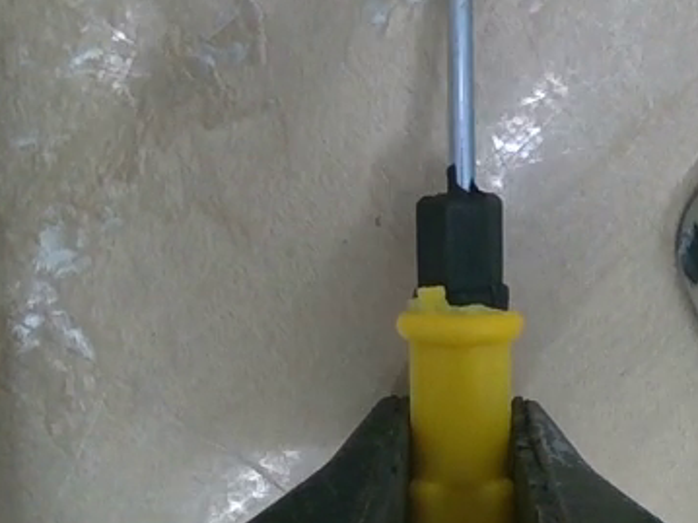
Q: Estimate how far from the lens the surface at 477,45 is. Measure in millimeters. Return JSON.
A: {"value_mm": 134}
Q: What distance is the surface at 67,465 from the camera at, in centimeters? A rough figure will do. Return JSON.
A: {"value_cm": 15}
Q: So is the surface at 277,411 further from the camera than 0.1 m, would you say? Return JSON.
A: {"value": true}
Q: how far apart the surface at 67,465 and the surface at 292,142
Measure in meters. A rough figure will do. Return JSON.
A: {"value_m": 0.07}
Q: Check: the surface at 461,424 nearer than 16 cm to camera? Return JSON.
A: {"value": true}
